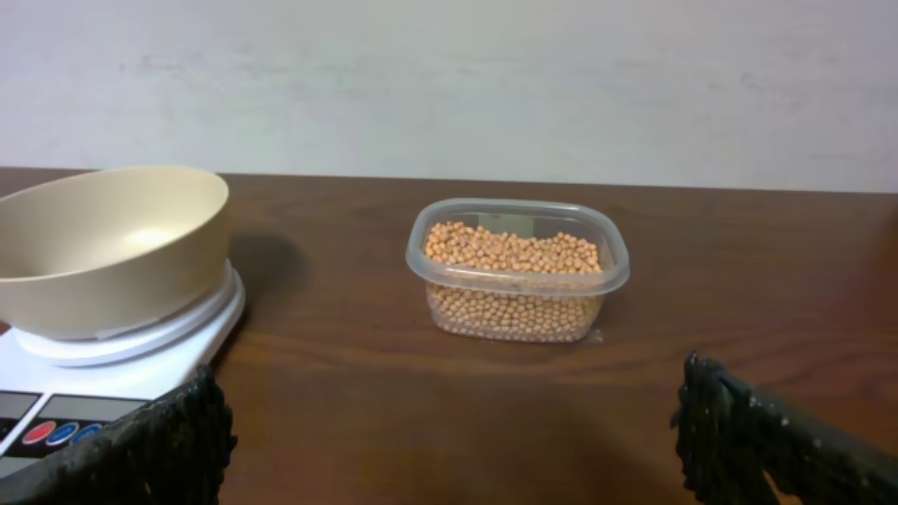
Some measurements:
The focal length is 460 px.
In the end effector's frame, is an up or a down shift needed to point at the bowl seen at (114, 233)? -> down
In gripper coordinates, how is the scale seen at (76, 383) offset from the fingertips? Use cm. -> 23.3 left, 12.3 down and 15.0 forward
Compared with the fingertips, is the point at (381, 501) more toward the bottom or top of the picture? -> Bottom.
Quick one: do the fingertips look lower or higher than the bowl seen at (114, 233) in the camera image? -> Lower.
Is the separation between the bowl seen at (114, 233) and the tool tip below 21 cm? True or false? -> False.
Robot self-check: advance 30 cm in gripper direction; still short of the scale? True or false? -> False.
